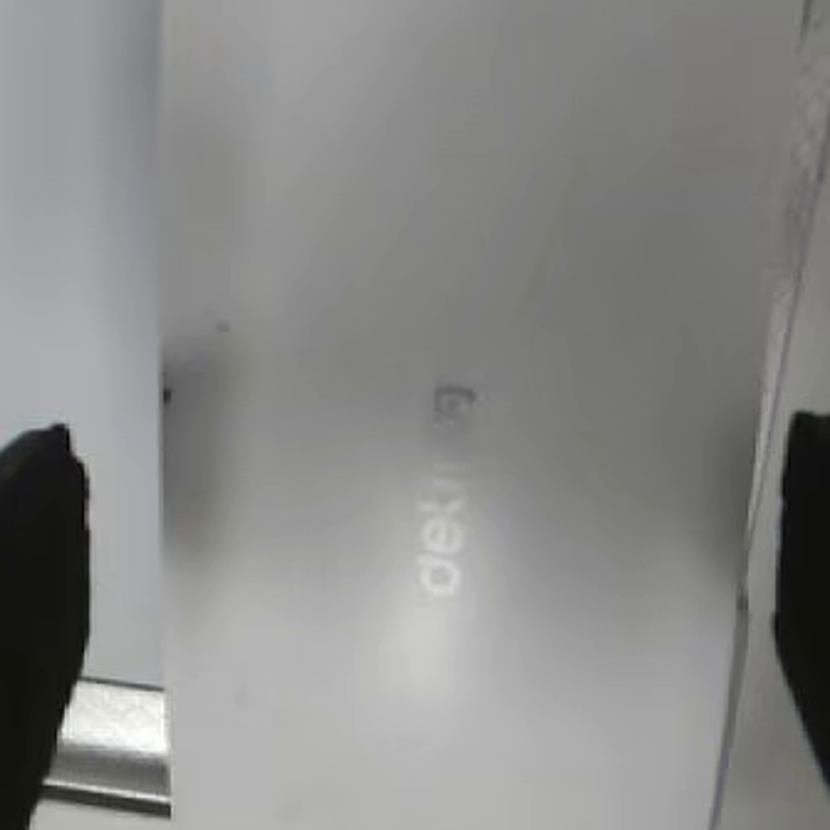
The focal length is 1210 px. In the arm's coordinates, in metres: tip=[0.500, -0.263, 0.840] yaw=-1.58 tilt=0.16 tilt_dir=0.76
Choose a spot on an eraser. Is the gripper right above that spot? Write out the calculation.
Eraser: at (474, 370)
Going straight down, the gripper lands at: (429, 491)
Gap right in the picture ≈ 0.005 m
Gap up in the picture ≈ 0.012 m
Picture right, in the arm's axes = (cos(yaw), sin(yaw)) = (cos(-1.58), sin(-1.58)) = (-0.009, -1.000)
Picture up, in the arm's axes = (-sin(yaw), cos(yaw)) = (1.000, -0.009)
Move = gap right * picture right + gap up * picture up = 0.005 * (-0.009, -1.000) + 0.012 * (1.000, -0.009) = (0.012, -0.005) m
Target = tip + move = (0.500, -0.263) + (0.012, -0.005) = (0.512, -0.268) m
Distance to move = sqrt(0.012^2 + (-0.005)^2) = 0.013 m
Lined up (within 0.02 m)? 0.013 < 0.02, so yes
